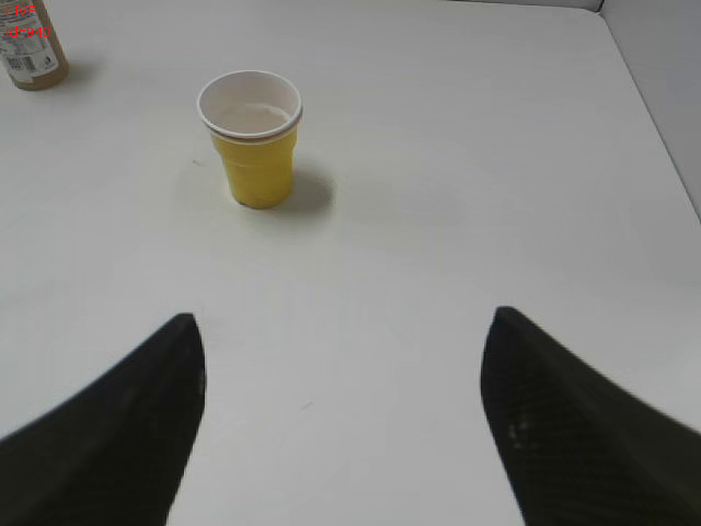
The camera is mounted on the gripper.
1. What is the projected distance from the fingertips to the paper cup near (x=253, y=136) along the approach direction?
About 237 mm.
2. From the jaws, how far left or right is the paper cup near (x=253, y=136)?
Left: 55 mm.
